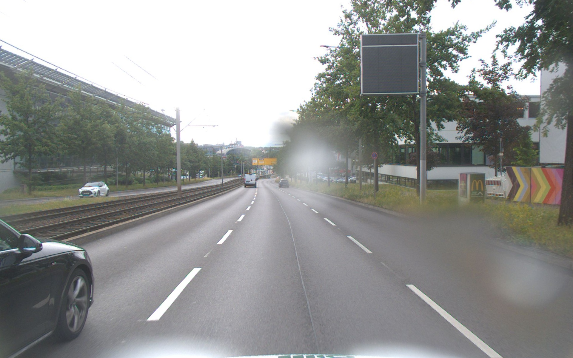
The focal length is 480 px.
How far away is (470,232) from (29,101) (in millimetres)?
44442

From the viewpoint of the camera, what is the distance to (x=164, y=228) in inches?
548

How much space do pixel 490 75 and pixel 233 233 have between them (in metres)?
27.6

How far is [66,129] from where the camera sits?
5733 cm

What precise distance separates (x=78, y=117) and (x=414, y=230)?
2091 inches

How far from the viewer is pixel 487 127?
32.1 meters

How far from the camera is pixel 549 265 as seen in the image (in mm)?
8859

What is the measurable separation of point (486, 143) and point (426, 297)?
30895 mm

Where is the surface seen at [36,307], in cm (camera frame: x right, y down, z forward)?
(-198, 97, 374)

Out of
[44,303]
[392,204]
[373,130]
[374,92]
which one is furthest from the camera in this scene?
[373,130]

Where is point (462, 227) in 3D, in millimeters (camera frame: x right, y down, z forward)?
(4983, 1423, 13994)

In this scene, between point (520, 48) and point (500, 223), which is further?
point (500, 223)

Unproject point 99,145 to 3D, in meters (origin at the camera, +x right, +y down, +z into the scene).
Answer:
(-23.27, -3.54, 58.55)

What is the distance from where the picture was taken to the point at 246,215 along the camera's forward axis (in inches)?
770

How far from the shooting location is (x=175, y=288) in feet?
21.7

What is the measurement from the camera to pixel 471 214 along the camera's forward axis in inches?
605

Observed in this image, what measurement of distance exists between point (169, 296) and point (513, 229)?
8.77 metres

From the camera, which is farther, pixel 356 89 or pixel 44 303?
pixel 356 89

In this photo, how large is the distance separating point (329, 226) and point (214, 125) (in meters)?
28.4

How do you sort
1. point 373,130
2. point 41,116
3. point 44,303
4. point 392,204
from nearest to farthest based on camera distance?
point 44,303 < point 392,204 < point 373,130 < point 41,116

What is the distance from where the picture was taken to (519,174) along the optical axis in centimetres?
2410

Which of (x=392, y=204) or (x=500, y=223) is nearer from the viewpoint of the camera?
(x=500, y=223)

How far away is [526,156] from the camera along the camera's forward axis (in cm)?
3420
